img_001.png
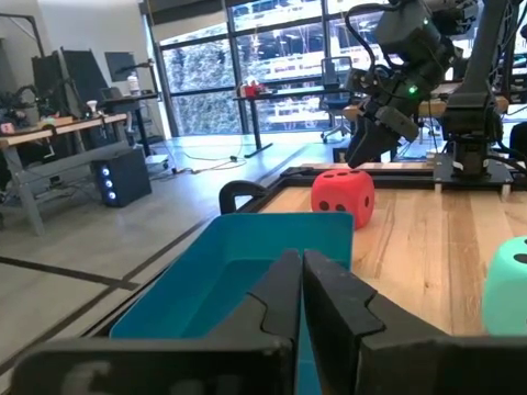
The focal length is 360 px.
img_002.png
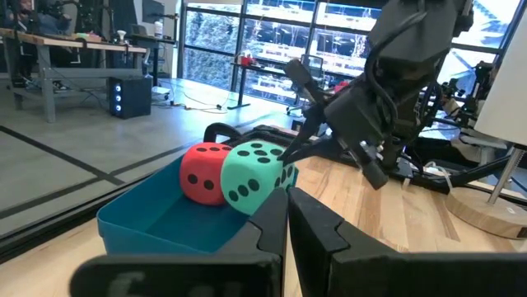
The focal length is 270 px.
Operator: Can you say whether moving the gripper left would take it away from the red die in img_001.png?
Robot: yes
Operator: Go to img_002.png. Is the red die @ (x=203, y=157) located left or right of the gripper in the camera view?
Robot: left
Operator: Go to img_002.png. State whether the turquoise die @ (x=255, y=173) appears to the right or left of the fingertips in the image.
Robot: left
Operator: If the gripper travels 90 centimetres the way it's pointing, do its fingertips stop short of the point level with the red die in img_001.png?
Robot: no
